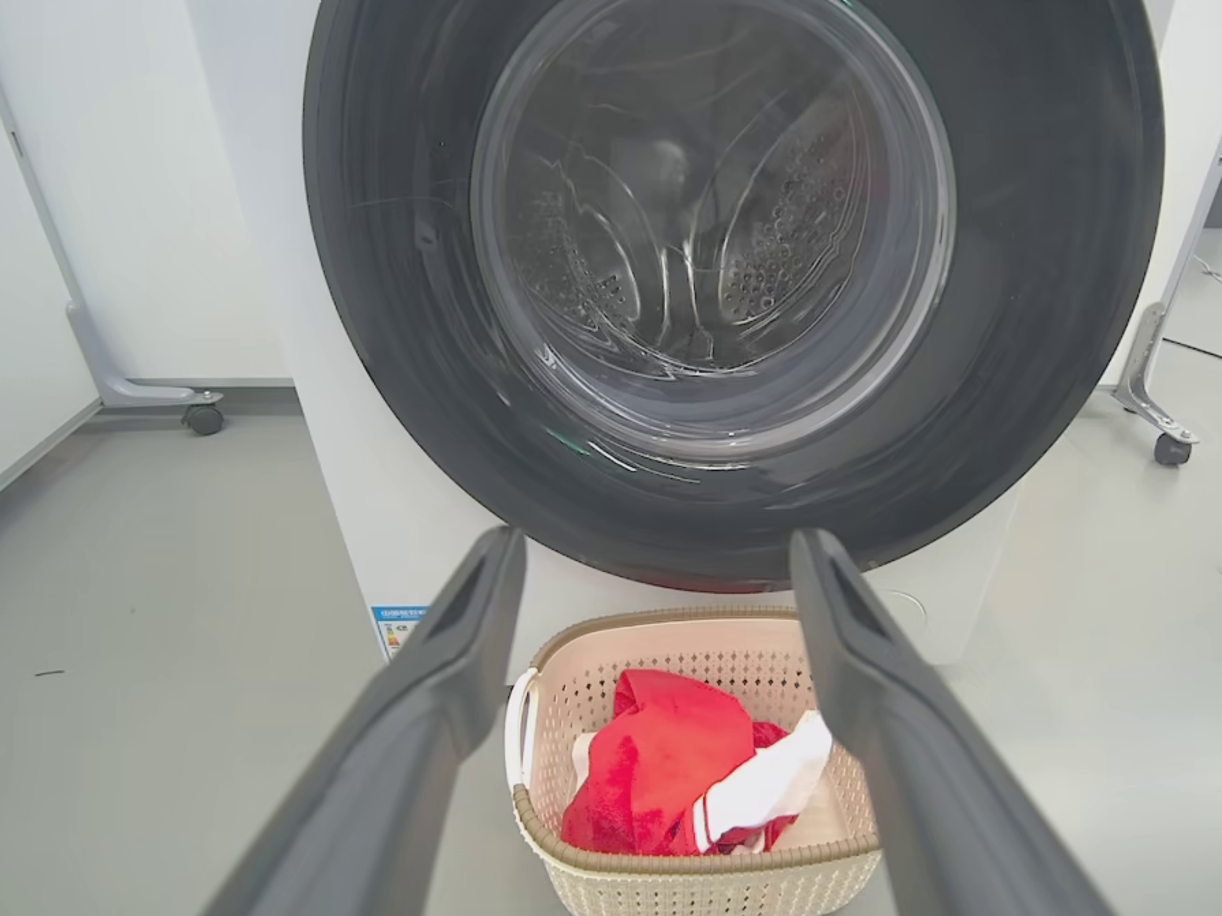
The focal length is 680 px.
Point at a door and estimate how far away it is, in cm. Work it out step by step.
Location: (1053, 232)
Edges: (327, 275), (1143, 275)
Apparent span = 1143 - 327 = 816 px
True span ~ 44.9 cm
Depth = focal length * true span / apparent span = 680 * 44.9 / 816 = 37.4 cm
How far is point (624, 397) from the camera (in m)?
0.50
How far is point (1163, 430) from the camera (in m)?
1.05
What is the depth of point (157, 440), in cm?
108.1
